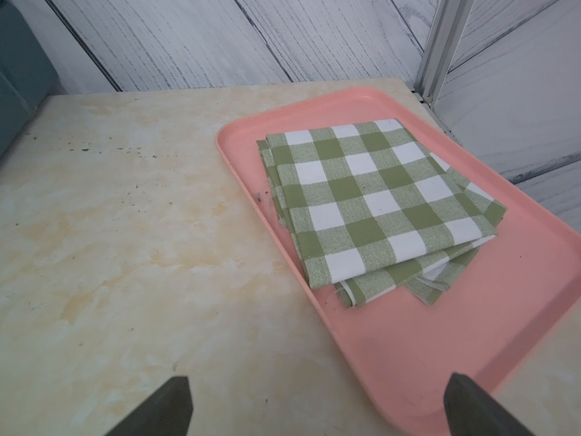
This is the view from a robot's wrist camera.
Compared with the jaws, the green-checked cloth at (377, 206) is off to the right.
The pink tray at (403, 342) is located 3.5 inches from the end effector's fingertips.
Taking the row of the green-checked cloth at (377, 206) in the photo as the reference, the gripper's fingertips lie below it.
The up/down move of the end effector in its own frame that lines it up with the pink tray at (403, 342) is 1.9 inches down.
